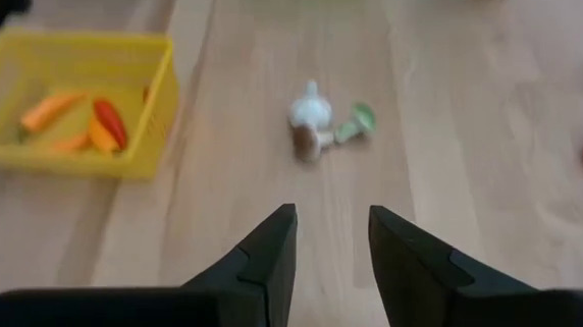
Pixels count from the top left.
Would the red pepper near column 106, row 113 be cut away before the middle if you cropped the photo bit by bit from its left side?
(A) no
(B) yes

(B) yes

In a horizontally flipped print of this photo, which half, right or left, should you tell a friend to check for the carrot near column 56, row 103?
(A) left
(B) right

(B) right

